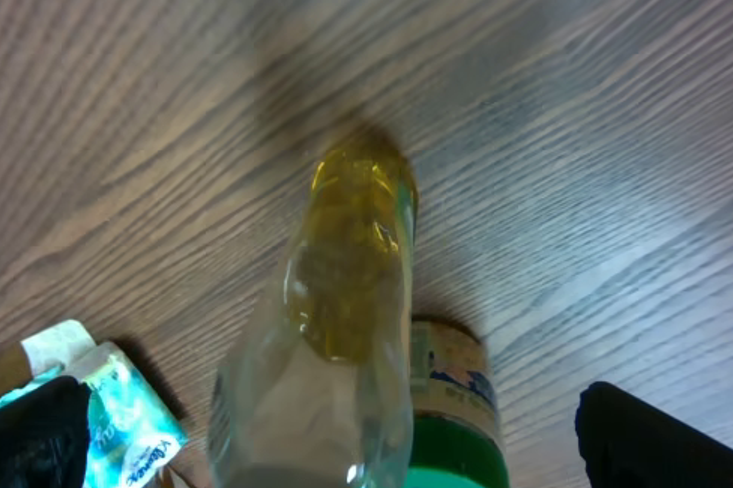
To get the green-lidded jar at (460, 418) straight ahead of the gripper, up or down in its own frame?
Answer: down
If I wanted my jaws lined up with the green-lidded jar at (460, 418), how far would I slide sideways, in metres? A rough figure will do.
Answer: 0.04 metres right
